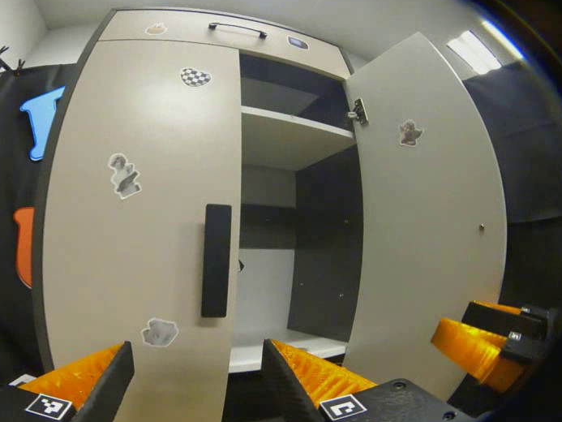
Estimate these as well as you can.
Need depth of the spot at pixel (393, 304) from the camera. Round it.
Approximately 35cm
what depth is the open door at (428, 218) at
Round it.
Approximately 32cm
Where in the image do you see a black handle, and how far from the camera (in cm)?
(216, 260), 27cm
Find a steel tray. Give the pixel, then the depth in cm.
Steel tray not found
